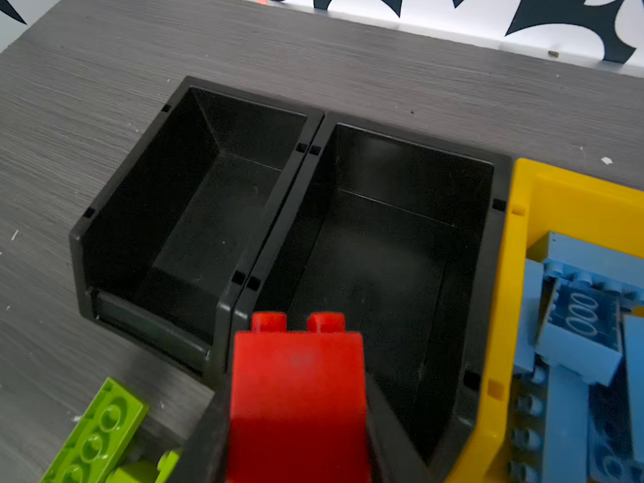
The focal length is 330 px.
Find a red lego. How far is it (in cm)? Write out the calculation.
Location: (297, 437)
Opposite edges: (230, 402), (366, 402)
Size in pixels = 366 − 230 = 136 px
Actual size ≈ 3.1 cm
Depth = focal length × actual size ÷ size in pixels = 330 × 3.1 ÷ 136 = 7.5 cm
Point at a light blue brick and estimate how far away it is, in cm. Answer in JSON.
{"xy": [579, 330], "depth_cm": 17.7}
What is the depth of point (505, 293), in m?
0.160
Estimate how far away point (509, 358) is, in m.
0.146
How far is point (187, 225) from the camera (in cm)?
28.7
